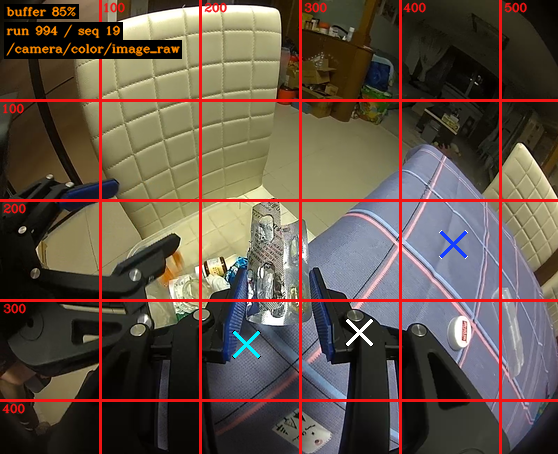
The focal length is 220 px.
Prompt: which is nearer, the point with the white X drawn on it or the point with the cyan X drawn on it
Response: the point with the white X drawn on it

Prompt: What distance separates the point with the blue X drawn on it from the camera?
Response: 23.1 centimeters

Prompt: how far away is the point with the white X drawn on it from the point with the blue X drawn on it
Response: 27.5 centimeters

